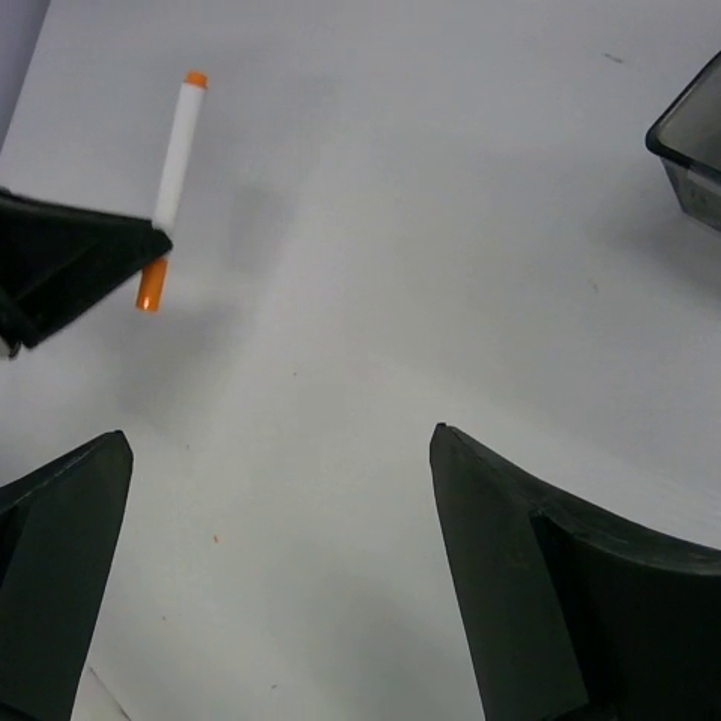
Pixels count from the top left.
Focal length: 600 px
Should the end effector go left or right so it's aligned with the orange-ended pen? left
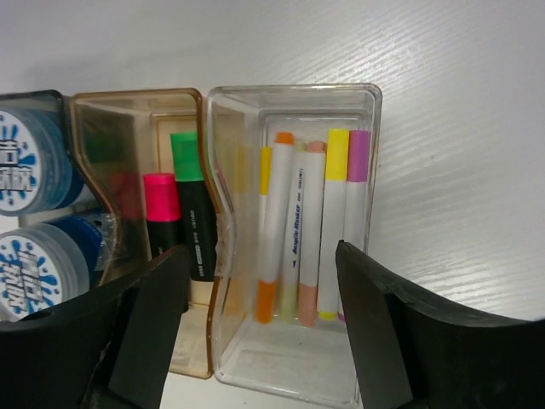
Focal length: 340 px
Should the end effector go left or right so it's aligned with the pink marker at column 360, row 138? right
